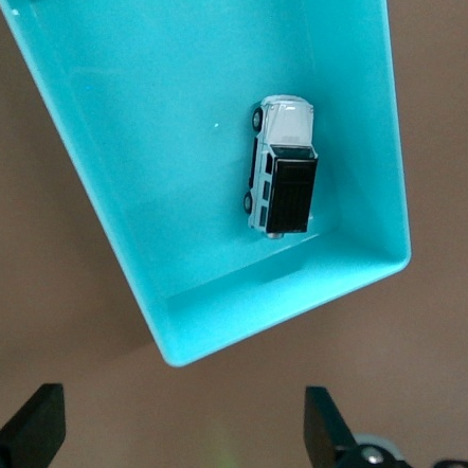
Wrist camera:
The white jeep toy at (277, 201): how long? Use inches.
~5.1 in
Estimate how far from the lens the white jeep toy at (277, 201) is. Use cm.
~37.2 cm
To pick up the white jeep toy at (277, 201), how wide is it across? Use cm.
~5.9 cm
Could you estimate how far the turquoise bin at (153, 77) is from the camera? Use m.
~0.354 m
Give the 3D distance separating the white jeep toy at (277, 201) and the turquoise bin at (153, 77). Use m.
~0.154 m
